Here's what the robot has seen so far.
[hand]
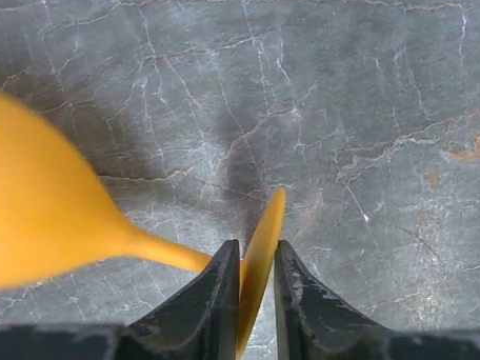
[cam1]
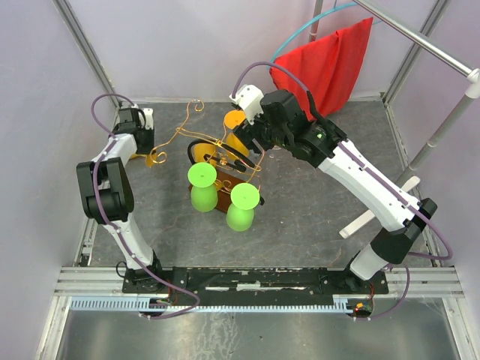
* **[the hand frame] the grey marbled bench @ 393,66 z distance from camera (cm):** 17.6
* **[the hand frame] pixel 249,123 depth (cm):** 18.6
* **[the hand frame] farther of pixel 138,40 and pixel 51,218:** pixel 138,40
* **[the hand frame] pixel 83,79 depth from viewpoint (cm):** 18.9
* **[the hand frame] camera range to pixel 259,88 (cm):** 18.3
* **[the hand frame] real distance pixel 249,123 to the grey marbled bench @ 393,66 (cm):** 6.7
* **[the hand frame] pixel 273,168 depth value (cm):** 18.9
